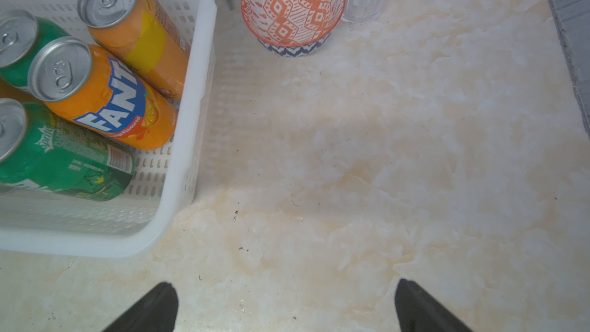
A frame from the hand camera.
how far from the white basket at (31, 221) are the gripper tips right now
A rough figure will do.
22 centimeters
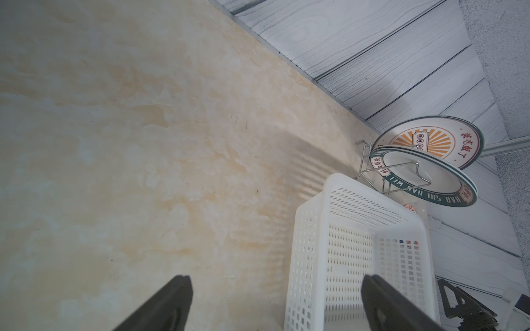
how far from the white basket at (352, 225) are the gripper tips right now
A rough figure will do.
38 centimeters
